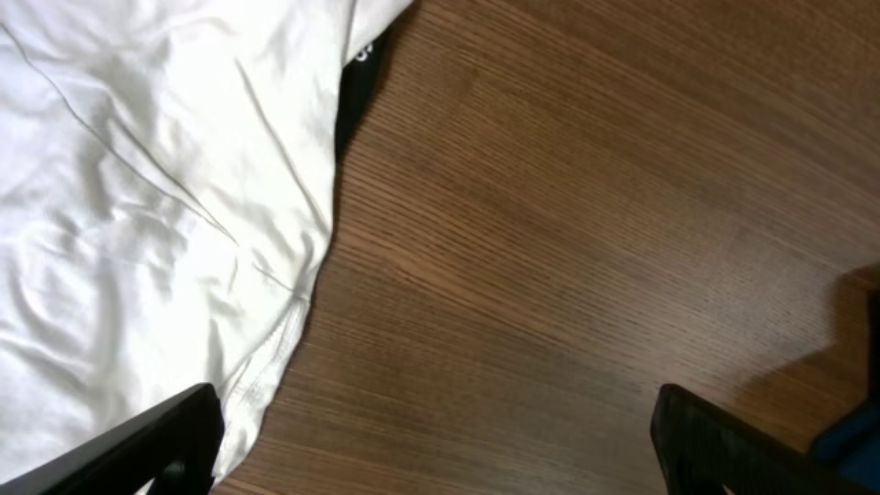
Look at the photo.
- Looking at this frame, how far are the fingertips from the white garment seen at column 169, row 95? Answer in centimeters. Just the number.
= 14.9
